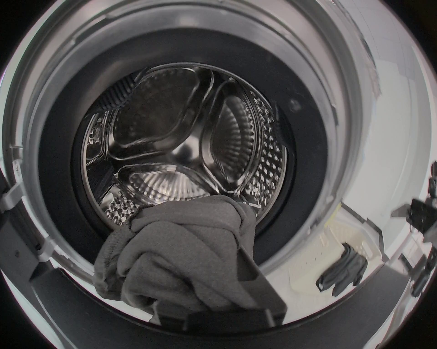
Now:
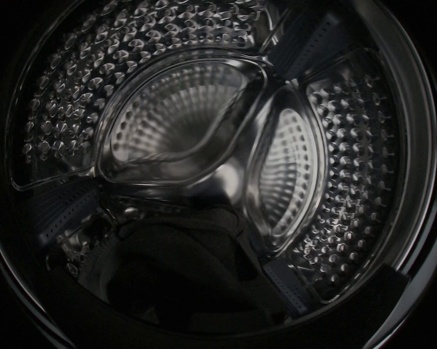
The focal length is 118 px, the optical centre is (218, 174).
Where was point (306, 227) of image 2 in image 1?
[252, 175]
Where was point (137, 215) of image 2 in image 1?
[138, 176]
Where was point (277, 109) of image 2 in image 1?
[222, 98]
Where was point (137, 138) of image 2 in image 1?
[131, 127]
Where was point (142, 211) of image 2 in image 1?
[141, 173]
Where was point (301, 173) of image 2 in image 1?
[243, 138]
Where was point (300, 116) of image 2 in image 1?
[241, 99]
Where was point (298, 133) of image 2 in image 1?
[242, 110]
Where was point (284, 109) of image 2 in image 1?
[228, 96]
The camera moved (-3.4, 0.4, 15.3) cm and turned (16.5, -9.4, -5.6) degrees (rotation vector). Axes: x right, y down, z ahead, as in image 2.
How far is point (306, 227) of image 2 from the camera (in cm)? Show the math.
In image 1: (252, 175)
Lens distortion: too large to triangulate
Depth by eye ≈ 23.5 cm
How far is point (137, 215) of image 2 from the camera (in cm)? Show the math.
In image 1: (138, 176)
Lens distortion: too large to triangulate
Depth by eye ≈ 20.6 cm
